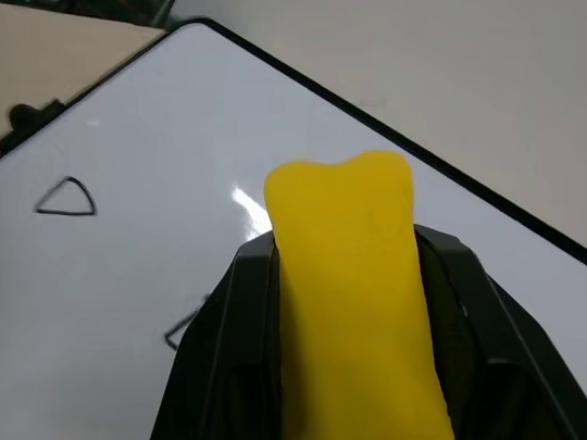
### What depth would a depth sensor at the camera report for the spot at (392,348)? Answer in a sentence.
From the lens, the spot at (392,348) is about 78 millimetres away.

### Please report the distance between the lens and the spot at (404,272). Answer in a sentence.
From where the picture was taken, the spot at (404,272) is about 83 millimetres away.

### Quick one: depth of the spot at (446,364)? Answer in a sentence.
The estimated depth of the spot at (446,364) from the camera is 73 millimetres.

### The spot at (437,360) — depth? Answer in a sentence.
The spot at (437,360) lies at roughly 77 millimetres from the camera.

### How far back from the lens is the spot at (452,255)? Answer in a sentence.
The estimated depth of the spot at (452,255) from the camera is 81 millimetres.

### What's the camera's distance to the spot at (369,410)? Answer in a sentence.
The estimated depth of the spot at (369,410) from the camera is 75 millimetres.

### Distance between the spot at (452,255) and the spot at (313,275) please
Answer in a sentence.
distance from the spot at (452,255) to the spot at (313,275) is roughly 27 millimetres

### Determine the distance from the spot at (369,410) to the spot at (404,272). Answer in a sentence.
A string stretched from the spot at (369,410) to the spot at (404,272) would measure 26 millimetres.

